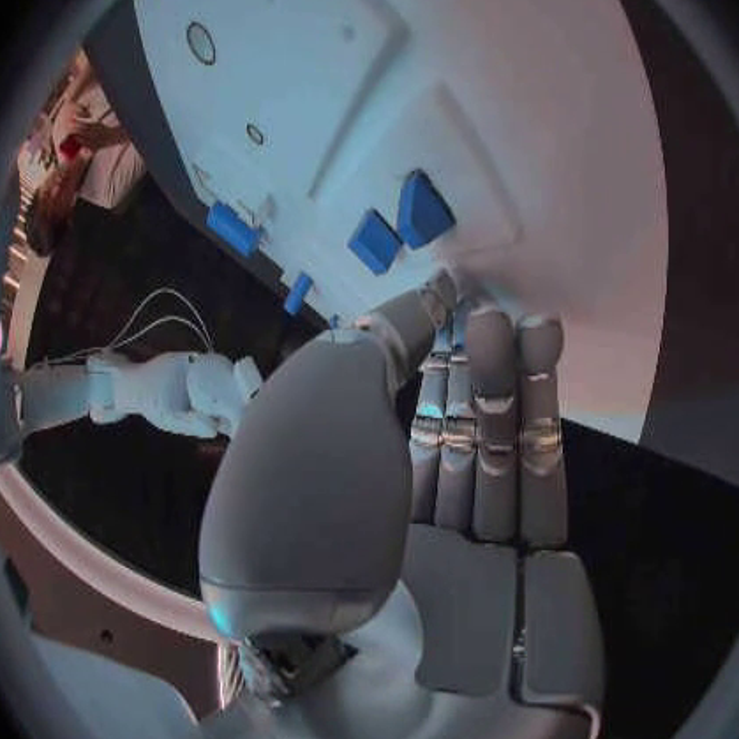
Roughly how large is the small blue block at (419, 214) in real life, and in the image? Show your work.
Actual span ~ 2.0 cm
Opposite edges: (402, 188), (435, 237)
Apparent span = sqrt((435 - 402)**2 + (237 - 188)**2) = 59 px
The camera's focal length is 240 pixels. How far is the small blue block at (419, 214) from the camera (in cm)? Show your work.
Depth = focal length * actual span / apparent span = 240 * 2.0 / 59 = 8.1 cm
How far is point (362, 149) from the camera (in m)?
0.078
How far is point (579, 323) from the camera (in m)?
0.088
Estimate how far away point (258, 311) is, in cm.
62.1
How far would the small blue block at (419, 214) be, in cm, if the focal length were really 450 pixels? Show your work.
Depth = focal length * actual span / apparent span = 450 * 2.0 / 59 = 15.3 cm
